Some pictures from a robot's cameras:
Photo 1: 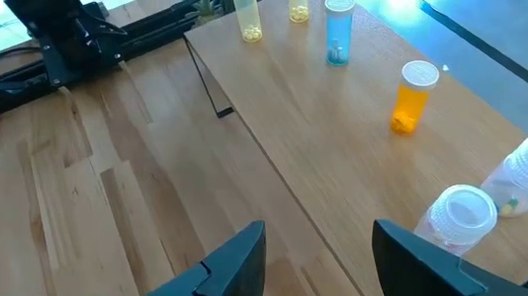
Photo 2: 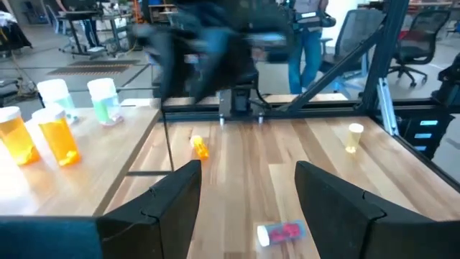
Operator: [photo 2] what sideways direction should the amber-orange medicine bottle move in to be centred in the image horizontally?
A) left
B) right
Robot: B
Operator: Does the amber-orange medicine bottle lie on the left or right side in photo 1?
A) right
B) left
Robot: A
